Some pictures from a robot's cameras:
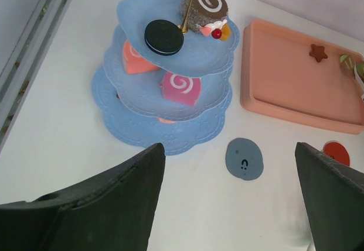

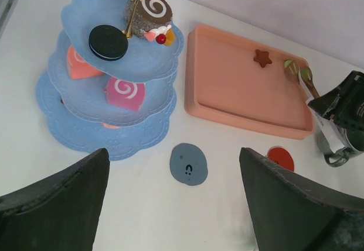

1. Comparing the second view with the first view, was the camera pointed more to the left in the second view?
no
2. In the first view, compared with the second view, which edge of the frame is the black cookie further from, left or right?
left
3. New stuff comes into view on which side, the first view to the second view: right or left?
right
